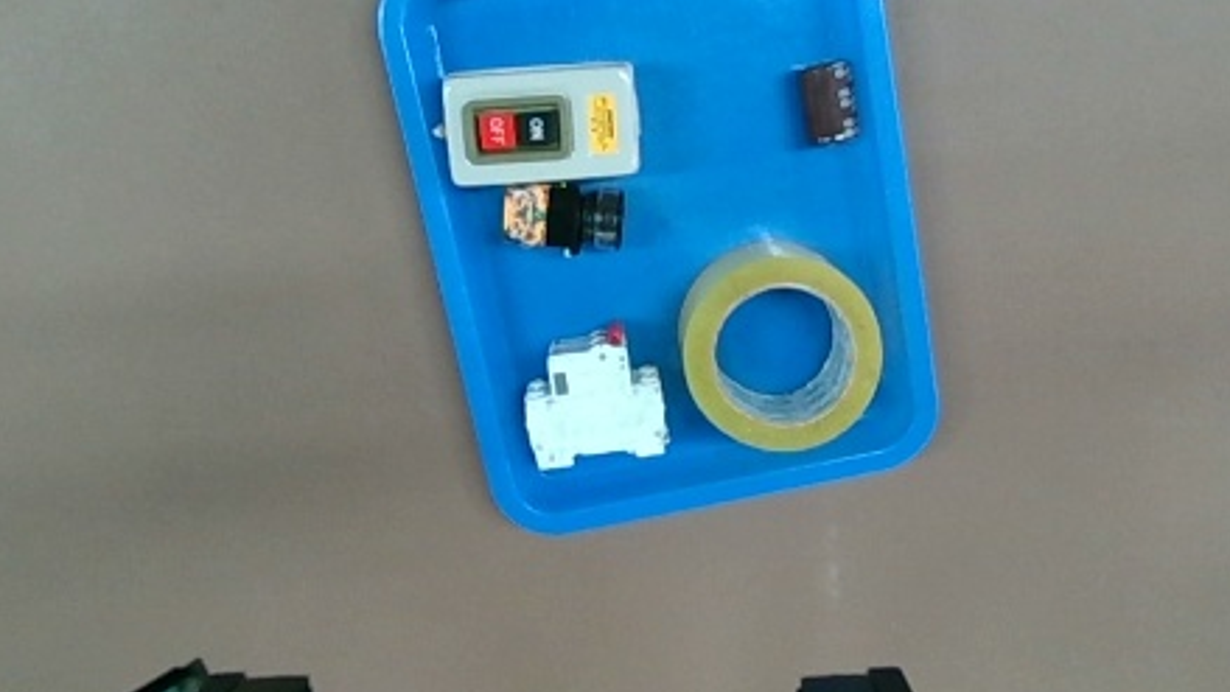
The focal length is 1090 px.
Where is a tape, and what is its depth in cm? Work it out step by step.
Location: (805, 418)
Opposite edges: (702, 272), (853, 423)
Apparent span = sqrt((853 - 702)^2 + (423 - 272)^2) = 214 px
True span ≈ 11.9 cm
Depth = focal length * true span / apparent span = 1090 * 11.9 / 214 = 60.6 cm
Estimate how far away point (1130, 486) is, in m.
0.672
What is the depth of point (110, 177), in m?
0.606
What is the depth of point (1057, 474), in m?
0.669
